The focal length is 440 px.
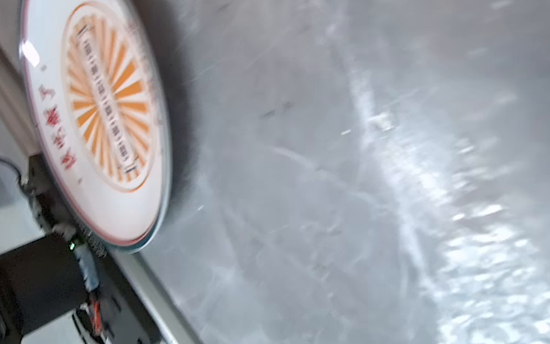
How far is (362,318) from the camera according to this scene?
193mm

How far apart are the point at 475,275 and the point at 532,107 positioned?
57 millimetres

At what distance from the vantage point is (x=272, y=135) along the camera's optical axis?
199mm

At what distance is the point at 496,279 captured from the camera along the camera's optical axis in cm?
14.8

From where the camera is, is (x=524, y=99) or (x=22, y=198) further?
(x=22, y=198)

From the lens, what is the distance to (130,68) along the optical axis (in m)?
0.250

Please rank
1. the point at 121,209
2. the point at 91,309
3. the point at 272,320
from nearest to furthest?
the point at 272,320 → the point at 121,209 → the point at 91,309

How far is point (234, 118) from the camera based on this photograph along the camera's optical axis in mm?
214

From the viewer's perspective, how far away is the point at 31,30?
308 millimetres

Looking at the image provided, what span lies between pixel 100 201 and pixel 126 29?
13.1 cm

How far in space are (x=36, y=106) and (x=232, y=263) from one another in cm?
20.7

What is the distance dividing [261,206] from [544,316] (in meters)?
0.122

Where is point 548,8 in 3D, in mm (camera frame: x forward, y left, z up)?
(117, -74, 41)

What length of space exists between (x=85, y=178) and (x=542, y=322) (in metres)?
0.295

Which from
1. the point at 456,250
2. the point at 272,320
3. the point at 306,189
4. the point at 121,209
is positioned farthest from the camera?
the point at 121,209

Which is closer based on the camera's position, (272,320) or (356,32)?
(356,32)

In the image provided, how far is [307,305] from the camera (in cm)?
21.5

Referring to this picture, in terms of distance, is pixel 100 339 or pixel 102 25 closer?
pixel 102 25

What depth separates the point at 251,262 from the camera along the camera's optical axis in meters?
0.234

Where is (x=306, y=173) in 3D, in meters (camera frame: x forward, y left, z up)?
(0.193, -0.013, 0.000)

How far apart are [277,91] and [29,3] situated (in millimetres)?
211

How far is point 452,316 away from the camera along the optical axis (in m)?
0.163

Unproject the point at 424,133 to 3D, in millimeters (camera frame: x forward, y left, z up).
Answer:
(151, -51, 13)
